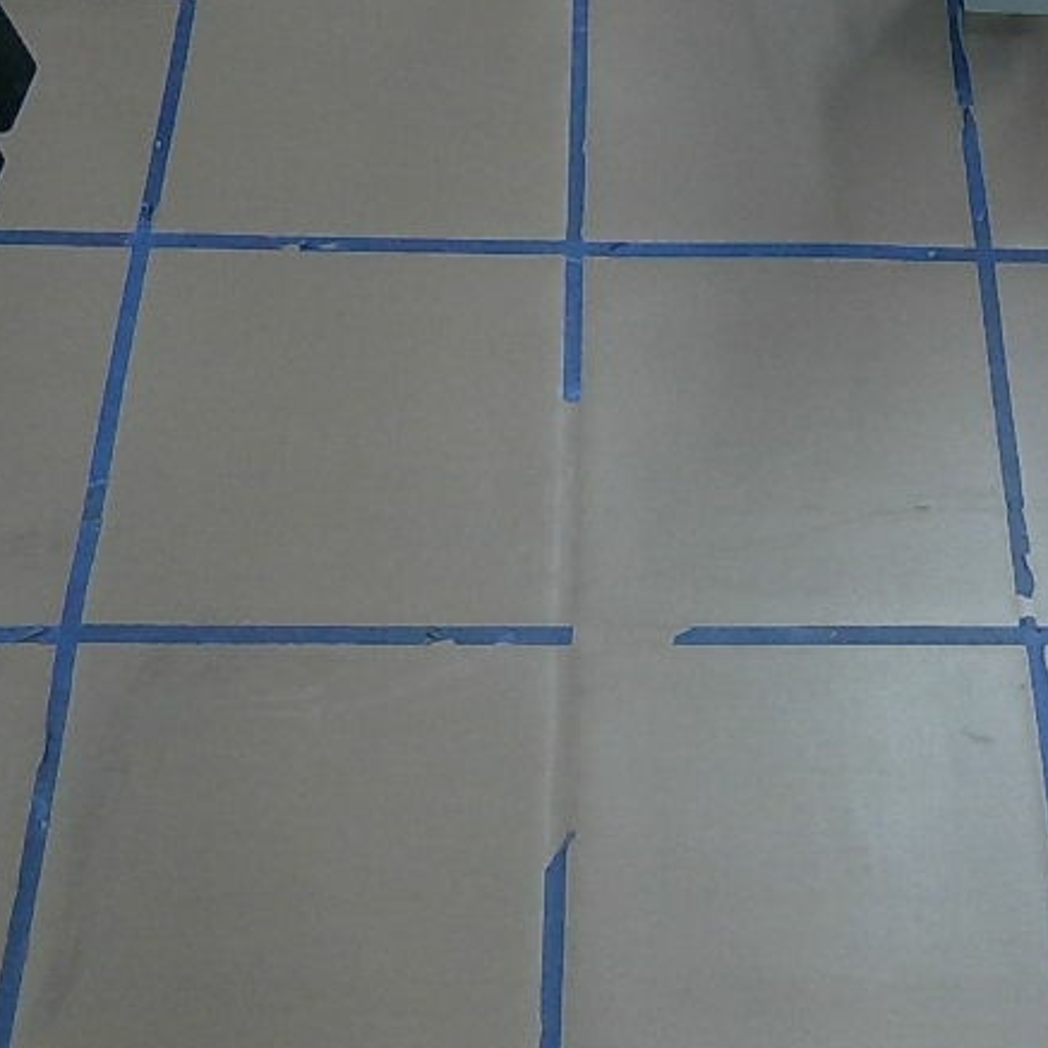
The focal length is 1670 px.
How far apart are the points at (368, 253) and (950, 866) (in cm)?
46.6
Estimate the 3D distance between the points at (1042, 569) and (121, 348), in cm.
51.7
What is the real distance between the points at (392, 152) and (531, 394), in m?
0.188
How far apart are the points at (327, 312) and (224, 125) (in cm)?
14.8
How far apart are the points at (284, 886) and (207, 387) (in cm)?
27.5
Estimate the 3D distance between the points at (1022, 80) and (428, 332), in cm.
40.3
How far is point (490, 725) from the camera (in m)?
0.827
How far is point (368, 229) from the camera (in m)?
0.973
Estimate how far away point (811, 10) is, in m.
1.067
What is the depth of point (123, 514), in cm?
87.2
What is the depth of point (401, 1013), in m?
0.758
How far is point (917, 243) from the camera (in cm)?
98.5
